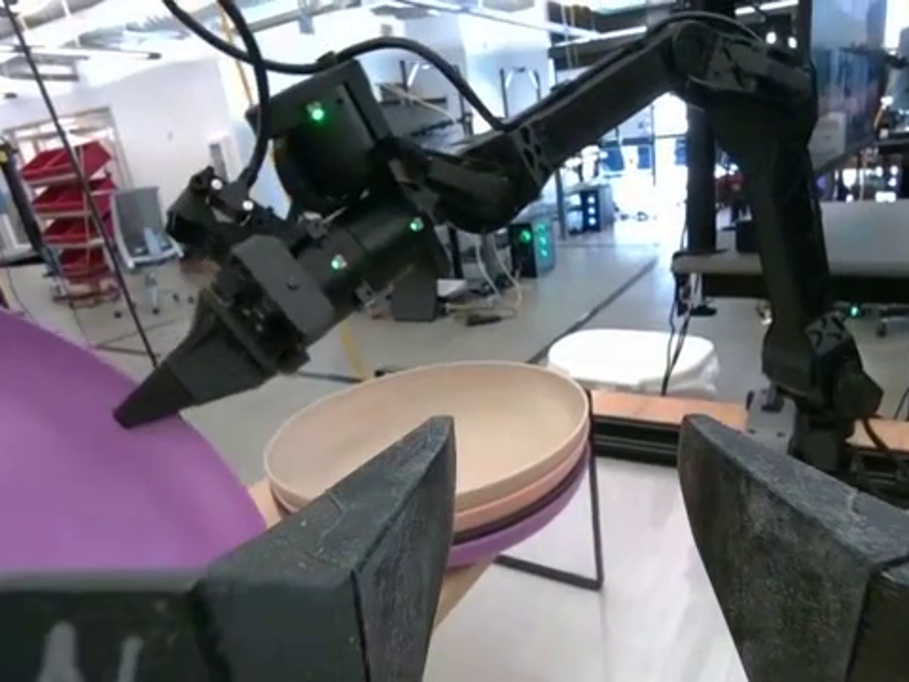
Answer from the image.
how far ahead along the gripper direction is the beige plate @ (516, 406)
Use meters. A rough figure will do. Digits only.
0.27
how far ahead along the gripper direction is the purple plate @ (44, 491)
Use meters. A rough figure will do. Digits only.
0.16
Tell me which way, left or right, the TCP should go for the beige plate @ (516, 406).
left
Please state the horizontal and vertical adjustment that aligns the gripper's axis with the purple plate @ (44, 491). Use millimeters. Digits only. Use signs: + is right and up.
[-242, -114]
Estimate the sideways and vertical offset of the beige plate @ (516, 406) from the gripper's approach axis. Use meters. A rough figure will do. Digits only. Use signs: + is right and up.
[-0.01, -0.12]
